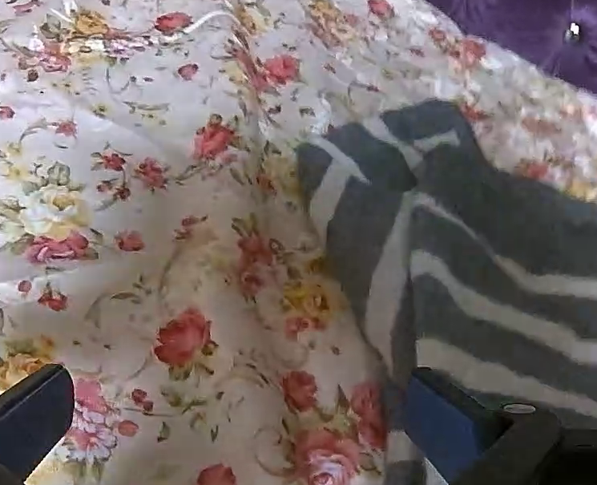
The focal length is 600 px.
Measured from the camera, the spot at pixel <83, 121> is 26.7 centimeters away.
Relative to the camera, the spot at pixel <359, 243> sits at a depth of 25.0 centimeters.
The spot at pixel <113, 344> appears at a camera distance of 20.1 centimeters.
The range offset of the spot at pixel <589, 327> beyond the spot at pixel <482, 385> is 5.2 centimeters.
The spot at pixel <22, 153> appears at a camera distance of 24.3 centimeters.
